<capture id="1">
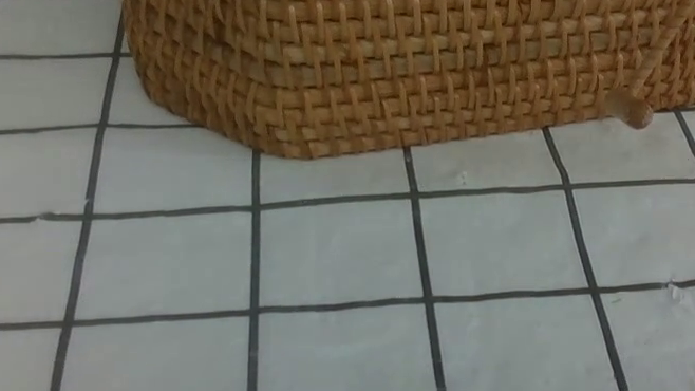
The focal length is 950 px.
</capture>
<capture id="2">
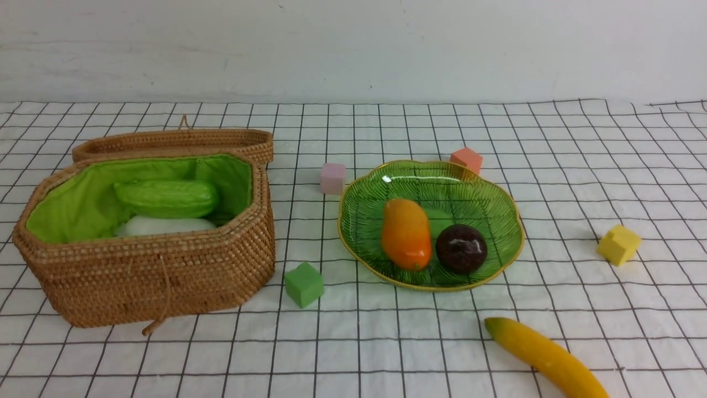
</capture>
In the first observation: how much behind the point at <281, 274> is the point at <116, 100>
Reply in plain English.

That's about 0.056 m.

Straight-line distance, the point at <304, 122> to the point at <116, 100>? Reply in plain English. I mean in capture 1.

roughly 0.072 m

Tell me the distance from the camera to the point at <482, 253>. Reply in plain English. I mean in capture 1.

Approximately 0.276 m.

